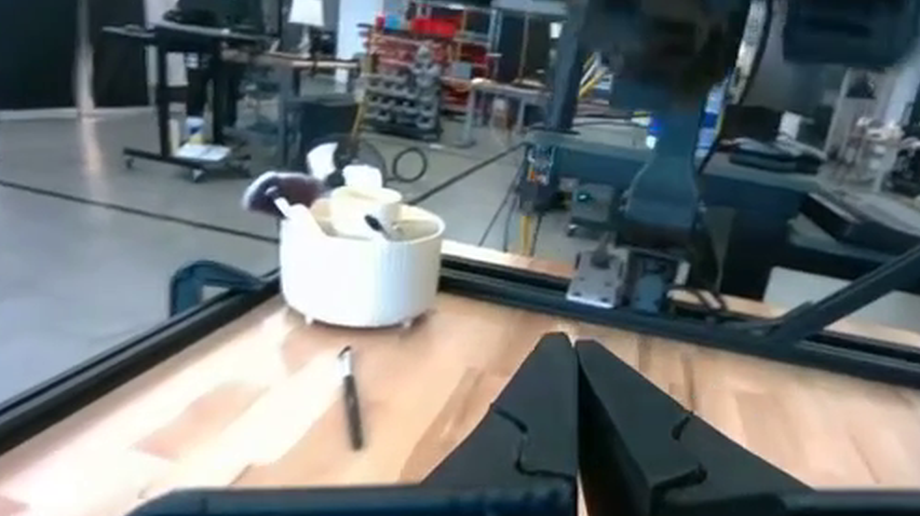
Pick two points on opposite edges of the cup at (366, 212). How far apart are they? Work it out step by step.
Physical span ≈ 6.0 cm
Endpoints: (332, 212), (399, 212)
Span in pixels = 399 - 332 = 67 px
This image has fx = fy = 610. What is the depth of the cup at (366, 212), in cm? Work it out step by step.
Depth = focal length · physical span / span in pixels = 610 · 6.0 / 67 = 54.6 cm
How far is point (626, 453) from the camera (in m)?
0.07
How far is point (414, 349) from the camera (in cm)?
53.3
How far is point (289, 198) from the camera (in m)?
0.54
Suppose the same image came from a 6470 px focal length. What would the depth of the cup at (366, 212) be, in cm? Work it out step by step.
Depth = focal length · physical span / span in pixels = 6470 · 6.0 / 67 = 579.4 cm
